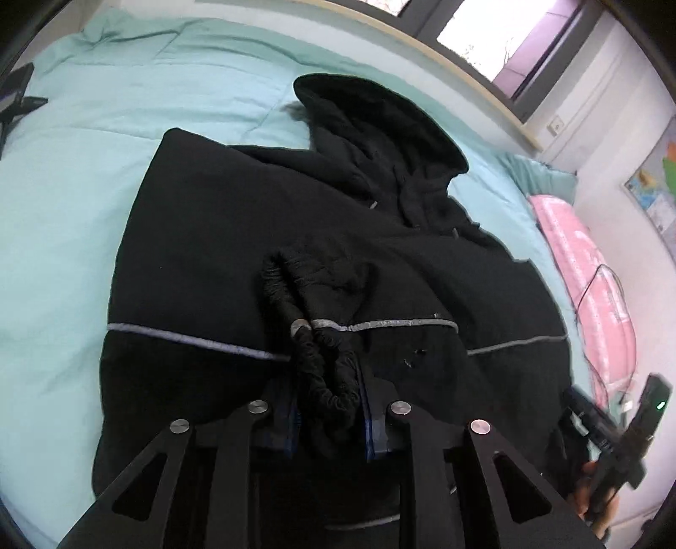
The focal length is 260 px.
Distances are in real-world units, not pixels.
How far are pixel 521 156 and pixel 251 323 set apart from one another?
1.03 m

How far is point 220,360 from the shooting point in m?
0.10

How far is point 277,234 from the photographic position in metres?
0.14

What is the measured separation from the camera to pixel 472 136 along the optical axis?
67.3 cm

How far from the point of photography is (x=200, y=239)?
120 millimetres

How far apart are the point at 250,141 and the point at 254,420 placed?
0.26 m

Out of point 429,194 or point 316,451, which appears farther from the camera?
point 429,194

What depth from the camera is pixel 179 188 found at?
0.12 metres

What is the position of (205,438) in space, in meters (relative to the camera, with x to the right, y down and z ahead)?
(-0.038, 0.045, 0.062)

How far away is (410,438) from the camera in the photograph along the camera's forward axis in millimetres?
61

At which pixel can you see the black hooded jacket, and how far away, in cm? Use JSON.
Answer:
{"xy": [237, 237], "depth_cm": 13.2}

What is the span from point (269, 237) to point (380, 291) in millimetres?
68

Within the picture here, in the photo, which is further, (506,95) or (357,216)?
(506,95)

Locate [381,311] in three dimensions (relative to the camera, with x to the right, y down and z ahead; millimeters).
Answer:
(24, 11, 129)

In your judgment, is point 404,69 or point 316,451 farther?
point 404,69

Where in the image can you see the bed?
[64,190]

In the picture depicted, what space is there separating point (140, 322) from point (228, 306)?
42mm

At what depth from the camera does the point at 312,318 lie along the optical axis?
10.7 centimetres

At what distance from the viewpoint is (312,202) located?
169 mm
